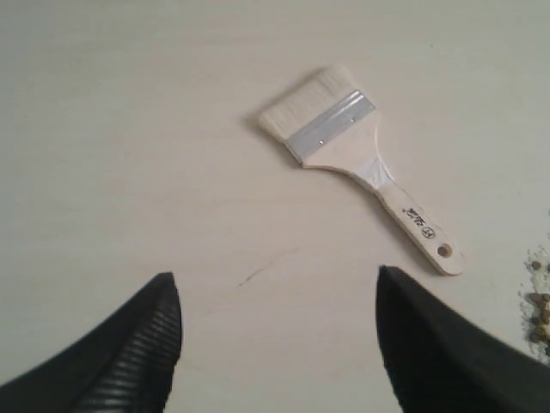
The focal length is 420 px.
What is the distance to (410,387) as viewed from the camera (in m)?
0.096

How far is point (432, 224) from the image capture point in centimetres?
38.6

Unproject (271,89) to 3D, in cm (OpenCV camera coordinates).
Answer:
(-0.2, -10.3, 44.4)

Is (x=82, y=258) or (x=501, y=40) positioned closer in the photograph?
(x=82, y=258)

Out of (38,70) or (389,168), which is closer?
(389,168)

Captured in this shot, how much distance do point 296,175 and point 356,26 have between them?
0.605 feet

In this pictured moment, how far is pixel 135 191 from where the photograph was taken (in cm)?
41.5

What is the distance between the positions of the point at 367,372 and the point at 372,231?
0.396 ft

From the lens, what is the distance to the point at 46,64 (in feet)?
1.520

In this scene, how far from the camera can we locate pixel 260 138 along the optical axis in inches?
16.83

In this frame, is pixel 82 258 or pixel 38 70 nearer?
pixel 82 258

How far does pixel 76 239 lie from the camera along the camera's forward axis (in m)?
0.402

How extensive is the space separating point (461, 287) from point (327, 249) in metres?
0.120

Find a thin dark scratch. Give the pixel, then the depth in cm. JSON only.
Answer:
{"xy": [262, 269], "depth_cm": 38.8}

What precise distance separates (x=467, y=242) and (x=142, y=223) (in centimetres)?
30.2

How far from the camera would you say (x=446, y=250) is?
0.383 m

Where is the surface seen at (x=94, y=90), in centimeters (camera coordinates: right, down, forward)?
(-18.9, -10.2, 45.2)

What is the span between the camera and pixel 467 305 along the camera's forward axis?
0.371m

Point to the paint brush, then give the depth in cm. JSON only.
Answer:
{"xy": [352, 155], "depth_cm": 41.3}
